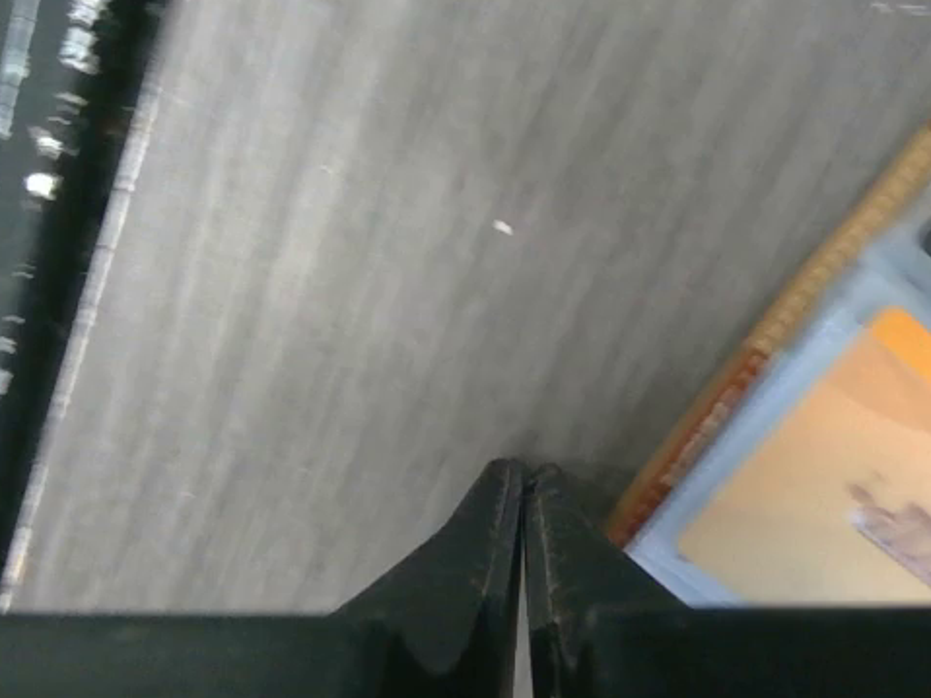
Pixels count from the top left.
Question: Exercise: find the lateral displacement from the fingertips to the gold card. Reply in plain English.
Answer: Estimate: 2.7 inches right.

